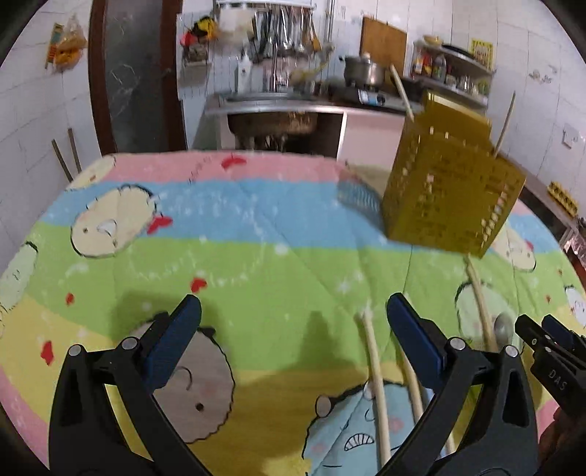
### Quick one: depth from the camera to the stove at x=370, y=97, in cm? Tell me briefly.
The stove at x=370, y=97 is at a depth of 96.2 cm.

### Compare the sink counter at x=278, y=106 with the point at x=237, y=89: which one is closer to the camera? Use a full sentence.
Out of the sink counter at x=278, y=106 and the point at x=237, y=89, closest to the camera is the sink counter at x=278, y=106.

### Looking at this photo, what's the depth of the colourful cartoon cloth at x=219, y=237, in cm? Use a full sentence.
The z-distance from the camera to the colourful cartoon cloth at x=219, y=237 is 21.5 cm.

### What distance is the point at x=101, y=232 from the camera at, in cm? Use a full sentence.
Measured from the camera, the point at x=101, y=232 is 20.0 cm away.

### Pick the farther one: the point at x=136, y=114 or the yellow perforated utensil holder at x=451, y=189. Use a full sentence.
Between the point at x=136, y=114 and the yellow perforated utensil holder at x=451, y=189, the more distant from the lens is the point at x=136, y=114.

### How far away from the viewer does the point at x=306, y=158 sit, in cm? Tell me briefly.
The point at x=306, y=158 is at a depth of 35.5 cm.

